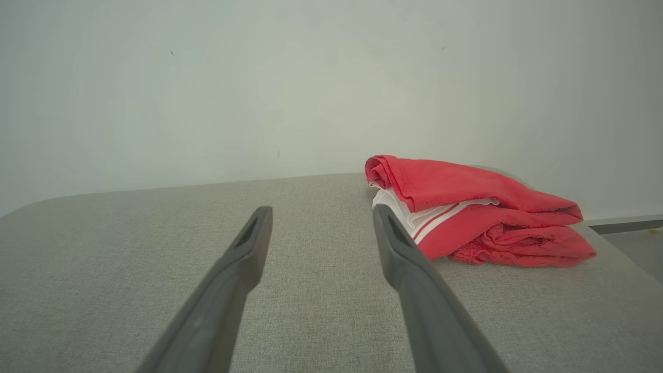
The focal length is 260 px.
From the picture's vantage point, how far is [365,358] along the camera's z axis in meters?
0.202

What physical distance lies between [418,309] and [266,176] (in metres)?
0.653

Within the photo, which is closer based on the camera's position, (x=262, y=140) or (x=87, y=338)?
(x=87, y=338)

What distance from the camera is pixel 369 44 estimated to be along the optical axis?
1.758 feet

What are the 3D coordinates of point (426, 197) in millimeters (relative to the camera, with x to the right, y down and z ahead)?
(99, -9, 267)

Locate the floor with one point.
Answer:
[629, 243]

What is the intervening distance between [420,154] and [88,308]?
26.43 inches

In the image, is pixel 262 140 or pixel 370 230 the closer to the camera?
pixel 370 230

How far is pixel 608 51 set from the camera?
21.10 inches

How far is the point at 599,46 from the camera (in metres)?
0.533

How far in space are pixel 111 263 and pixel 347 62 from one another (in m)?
0.550

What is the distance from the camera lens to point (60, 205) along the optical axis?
1.550ft

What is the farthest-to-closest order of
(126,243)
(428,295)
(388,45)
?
1. (388,45)
2. (126,243)
3. (428,295)

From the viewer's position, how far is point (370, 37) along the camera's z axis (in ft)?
1.740

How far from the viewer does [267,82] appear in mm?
569

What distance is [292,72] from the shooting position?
0.561m

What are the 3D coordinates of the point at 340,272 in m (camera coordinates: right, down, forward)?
(0.010, 0.071, 0.273)

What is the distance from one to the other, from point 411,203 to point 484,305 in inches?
4.63
